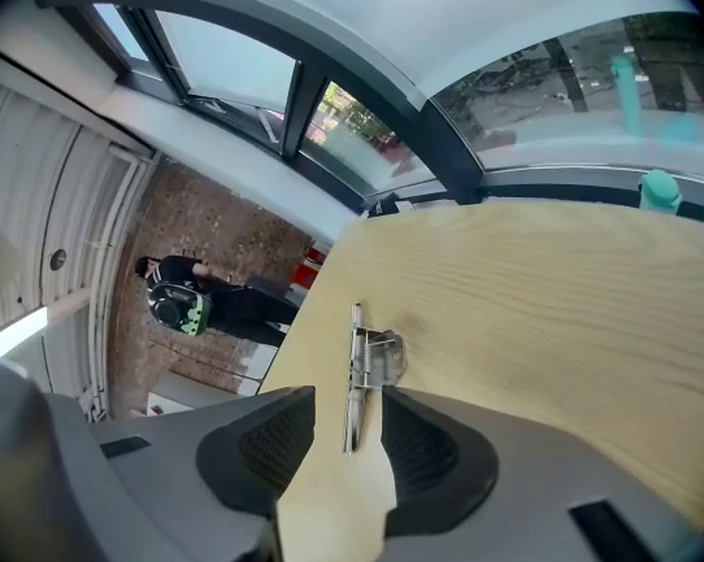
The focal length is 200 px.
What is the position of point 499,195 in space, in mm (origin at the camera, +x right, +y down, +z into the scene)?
(497, -293, 552)

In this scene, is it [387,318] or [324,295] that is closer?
[387,318]

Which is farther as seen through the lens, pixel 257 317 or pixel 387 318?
pixel 257 317

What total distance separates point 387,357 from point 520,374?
0.114 metres

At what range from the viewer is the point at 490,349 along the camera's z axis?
0.115 metres

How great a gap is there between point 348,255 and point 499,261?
28.6 cm

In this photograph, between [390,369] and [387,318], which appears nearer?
[390,369]

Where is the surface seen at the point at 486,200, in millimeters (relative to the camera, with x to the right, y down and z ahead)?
(474, -287, 597)

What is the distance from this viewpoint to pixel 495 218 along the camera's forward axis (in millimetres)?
154

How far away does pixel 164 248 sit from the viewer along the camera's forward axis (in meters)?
1.800

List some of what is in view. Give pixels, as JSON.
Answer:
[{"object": "teal bottle", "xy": [657, 191]}, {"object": "clip", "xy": [357, 370]}]

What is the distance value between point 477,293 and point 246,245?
2516 mm

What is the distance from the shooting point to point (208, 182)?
6.141ft

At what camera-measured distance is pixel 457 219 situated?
19.3 cm

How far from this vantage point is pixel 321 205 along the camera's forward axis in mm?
1354

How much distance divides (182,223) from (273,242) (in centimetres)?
114.3

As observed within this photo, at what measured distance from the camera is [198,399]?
2.020 meters

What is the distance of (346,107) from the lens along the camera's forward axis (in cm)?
77.8
